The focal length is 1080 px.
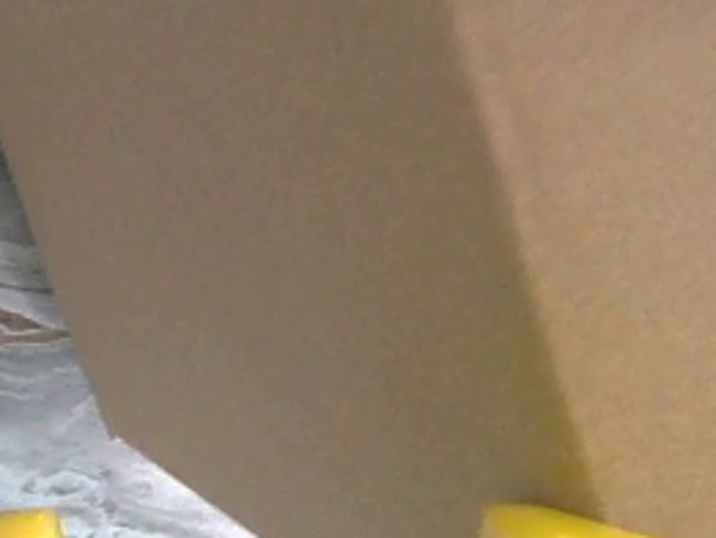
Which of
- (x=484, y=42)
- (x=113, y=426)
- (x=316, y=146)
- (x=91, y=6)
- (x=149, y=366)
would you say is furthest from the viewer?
(x=113, y=426)

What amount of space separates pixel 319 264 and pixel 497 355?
0.026m

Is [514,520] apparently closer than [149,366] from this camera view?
Yes

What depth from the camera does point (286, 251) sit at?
0.117 metres

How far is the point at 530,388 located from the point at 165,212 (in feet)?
0.222

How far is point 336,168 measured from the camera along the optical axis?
100mm

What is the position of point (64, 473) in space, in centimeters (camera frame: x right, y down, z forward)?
(-6.5, 4.5, 23.6)

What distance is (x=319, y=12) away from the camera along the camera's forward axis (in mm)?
91

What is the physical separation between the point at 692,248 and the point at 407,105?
2.6cm

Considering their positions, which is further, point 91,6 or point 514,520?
point 91,6

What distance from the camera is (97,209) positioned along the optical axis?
0.169 m

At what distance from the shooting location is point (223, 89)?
0.112m

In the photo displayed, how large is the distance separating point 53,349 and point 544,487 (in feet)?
0.526

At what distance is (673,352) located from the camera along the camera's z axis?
91 millimetres

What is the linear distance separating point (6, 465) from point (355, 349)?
0.472ft

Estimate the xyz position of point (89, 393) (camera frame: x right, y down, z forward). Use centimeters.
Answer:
(-6.0, 2.7, 23.8)

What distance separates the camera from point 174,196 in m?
0.137

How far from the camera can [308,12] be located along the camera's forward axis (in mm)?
93

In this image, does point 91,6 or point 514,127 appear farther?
point 91,6

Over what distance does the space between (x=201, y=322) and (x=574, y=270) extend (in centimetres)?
7.3

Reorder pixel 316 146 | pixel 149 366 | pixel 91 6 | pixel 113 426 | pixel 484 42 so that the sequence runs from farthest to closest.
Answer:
pixel 113 426
pixel 149 366
pixel 91 6
pixel 316 146
pixel 484 42

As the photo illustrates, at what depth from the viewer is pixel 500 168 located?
82 mm

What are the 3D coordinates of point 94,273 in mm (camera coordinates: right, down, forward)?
(-46, 1, 185)
